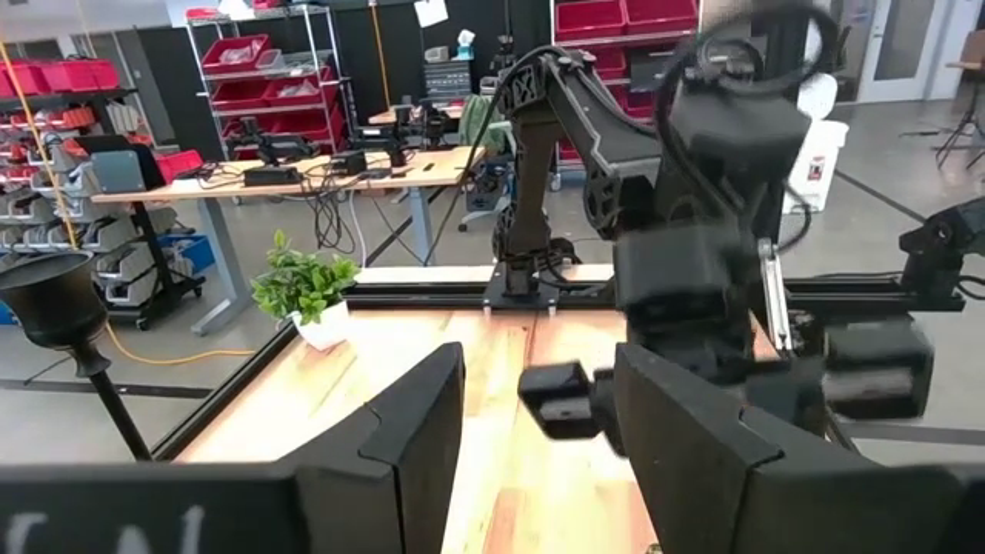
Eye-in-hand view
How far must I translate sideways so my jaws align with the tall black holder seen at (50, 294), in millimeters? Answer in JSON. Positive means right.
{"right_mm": -169}
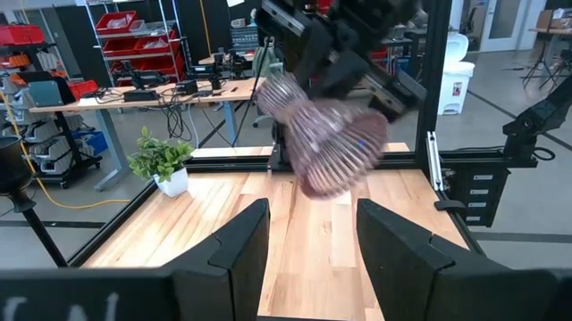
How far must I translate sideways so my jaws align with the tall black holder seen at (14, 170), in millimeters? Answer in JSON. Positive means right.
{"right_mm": -175}
